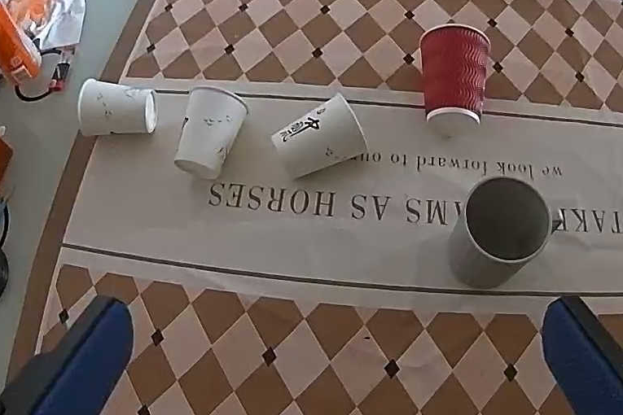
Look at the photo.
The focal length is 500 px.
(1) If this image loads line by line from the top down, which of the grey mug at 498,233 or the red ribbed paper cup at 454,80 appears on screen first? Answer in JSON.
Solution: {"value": "the red ribbed paper cup"}
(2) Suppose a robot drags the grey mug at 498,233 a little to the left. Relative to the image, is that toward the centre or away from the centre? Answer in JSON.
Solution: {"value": "toward the centre"}
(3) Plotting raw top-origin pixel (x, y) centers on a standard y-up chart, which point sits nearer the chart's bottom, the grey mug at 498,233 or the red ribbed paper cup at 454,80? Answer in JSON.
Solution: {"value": "the red ribbed paper cup"}
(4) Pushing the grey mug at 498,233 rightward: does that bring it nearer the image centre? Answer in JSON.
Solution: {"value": "no"}
